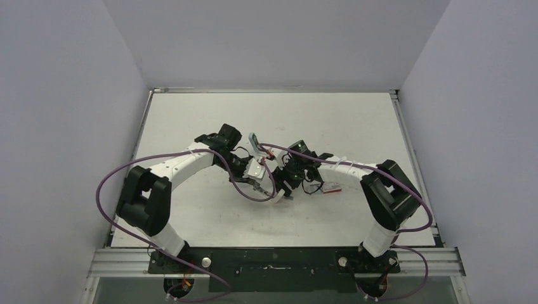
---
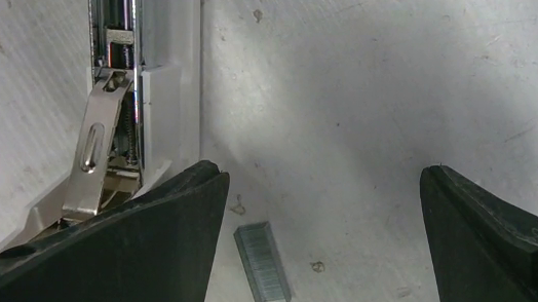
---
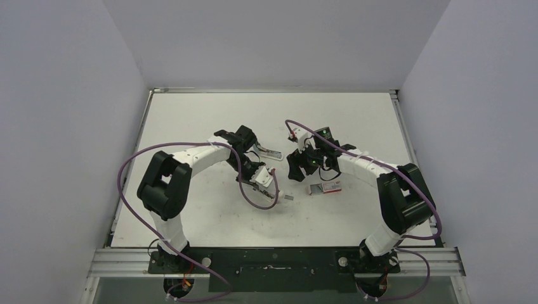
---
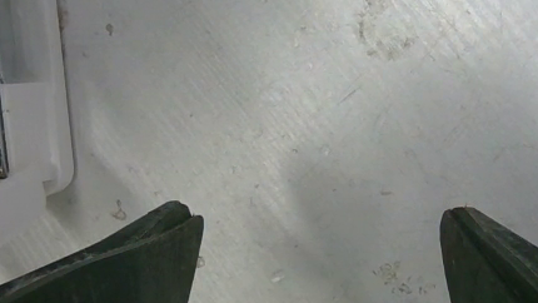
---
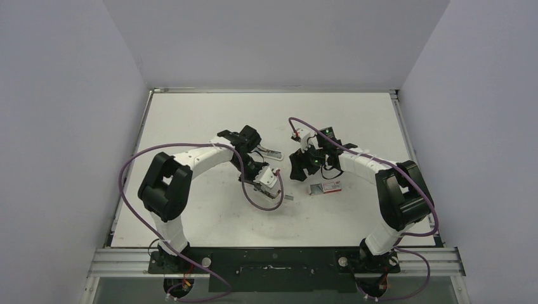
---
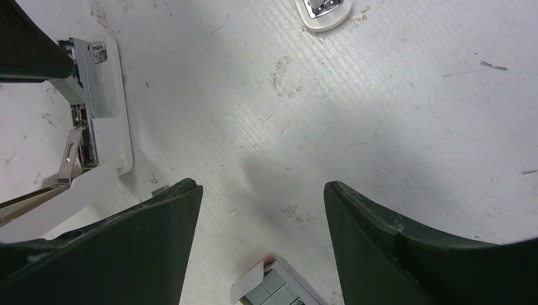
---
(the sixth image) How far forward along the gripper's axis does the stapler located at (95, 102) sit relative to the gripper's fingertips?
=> I'd say 66 millimetres.
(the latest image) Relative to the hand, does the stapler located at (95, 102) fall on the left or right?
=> Left, no doubt.
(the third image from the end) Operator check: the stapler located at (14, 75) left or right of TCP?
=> Pretty sure it's left.
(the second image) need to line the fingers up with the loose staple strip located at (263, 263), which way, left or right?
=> Left, no doubt.
